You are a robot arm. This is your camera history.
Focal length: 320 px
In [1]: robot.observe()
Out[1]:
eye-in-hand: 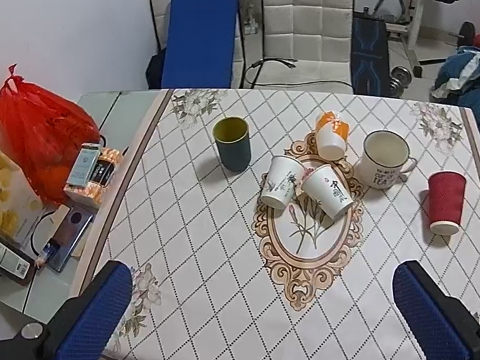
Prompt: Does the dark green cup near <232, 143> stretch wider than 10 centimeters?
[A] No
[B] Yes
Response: A

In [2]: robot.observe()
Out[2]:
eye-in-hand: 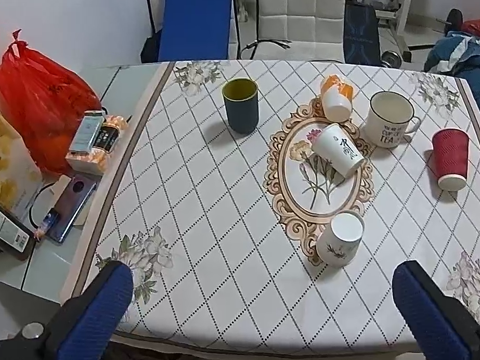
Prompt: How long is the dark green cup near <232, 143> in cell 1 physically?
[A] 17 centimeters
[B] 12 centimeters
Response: B

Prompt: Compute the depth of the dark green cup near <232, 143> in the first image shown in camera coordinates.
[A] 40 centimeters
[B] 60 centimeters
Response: B

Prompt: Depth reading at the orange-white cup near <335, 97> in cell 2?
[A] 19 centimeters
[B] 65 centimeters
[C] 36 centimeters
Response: B

